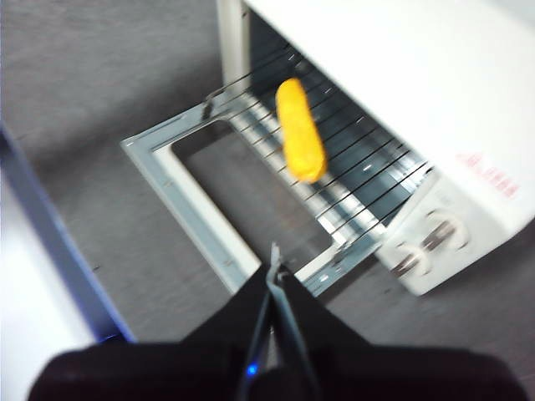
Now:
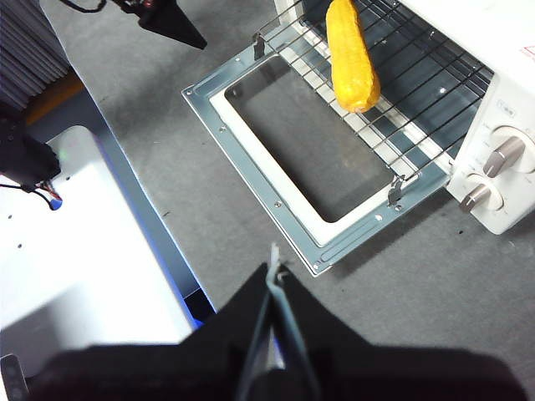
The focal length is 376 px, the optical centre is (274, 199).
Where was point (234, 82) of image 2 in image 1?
[180, 138]
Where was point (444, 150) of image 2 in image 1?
[379, 222]
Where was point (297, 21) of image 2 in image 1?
[245, 92]
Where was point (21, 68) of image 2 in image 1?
out of view
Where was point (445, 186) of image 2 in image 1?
[376, 251]
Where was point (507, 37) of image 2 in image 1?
[447, 143]
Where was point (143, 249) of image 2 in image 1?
[65, 310]
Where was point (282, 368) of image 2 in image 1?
on the gripper
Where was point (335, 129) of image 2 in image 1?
[276, 191]
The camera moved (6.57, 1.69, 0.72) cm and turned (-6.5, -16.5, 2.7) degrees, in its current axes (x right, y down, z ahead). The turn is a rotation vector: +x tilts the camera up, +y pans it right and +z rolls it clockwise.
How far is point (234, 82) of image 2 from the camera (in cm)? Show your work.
In image 1: (180, 138)
Lens distortion: small
Corrected for the turn = (180, 138) rotated by (6.5, 16.5, -2.7) degrees = (286, 98)
Parallax in x = 286 - 234 = 52 px
Pixels from centre = 286 - 274 = 12 px
Depth = (focal length · move right - pixels from centre · move ahead) / parallax = (376 · 6.57 - 12 · 0.72) / 52 = (2470.32 - 8.64) / 52 = 2461.68 / 52 = 47.3 cm
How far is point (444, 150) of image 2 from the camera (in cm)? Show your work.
In image 1: (379, 222)
Lens distortion: small
Corrected for the turn = (379, 222) rotated by (6.5, 16.5, -2.7) degrees = (510, 171)
Parallax in x = 510 - 444 = 66 px
Pixels from centre = 510 - 274 = 236 px
Depth = (focal length · move right - pixels from centre · move ahead) / parallax = (376 · 6.57 - 236 · 0.72) / 66 = (2470.32 - 169.92) / 66 = 2300.4 / 66 = 34.9 cm
